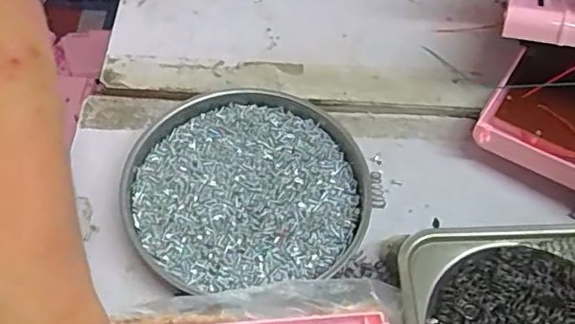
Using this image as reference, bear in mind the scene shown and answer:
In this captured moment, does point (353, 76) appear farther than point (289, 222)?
Yes

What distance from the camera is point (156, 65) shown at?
39.5 centimetres

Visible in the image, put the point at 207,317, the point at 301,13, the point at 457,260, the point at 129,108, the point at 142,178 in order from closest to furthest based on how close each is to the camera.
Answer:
the point at 207,317 → the point at 457,260 → the point at 142,178 → the point at 129,108 → the point at 301,13

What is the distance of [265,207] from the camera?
344 mm

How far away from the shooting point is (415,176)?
370 millimetres

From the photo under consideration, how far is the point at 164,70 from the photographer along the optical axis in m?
0.394

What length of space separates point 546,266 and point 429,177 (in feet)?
0.306

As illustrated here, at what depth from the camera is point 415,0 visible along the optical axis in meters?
0.450

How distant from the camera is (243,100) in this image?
37.2 cm

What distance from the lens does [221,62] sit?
39.9 centimetres

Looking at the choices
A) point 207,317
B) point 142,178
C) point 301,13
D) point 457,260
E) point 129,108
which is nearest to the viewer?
point 207,317

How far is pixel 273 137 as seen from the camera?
36.3 centimetres

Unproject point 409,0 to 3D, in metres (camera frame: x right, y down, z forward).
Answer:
(0.093, -0.124, 0.450)

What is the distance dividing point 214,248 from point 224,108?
0.093 metres

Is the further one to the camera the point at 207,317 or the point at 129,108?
the point at 129,108

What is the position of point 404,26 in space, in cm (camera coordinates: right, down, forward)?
(8.6, -10.0, 43.4)

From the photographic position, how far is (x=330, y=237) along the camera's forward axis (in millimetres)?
327

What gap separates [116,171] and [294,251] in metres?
0.121

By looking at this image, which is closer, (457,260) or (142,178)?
(457,260)

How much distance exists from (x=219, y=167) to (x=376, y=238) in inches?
4.01

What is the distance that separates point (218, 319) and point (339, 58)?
0.212 meters

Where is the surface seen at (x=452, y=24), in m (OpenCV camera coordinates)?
(0.123, -0.102, 0.438)

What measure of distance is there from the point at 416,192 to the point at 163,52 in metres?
0.192
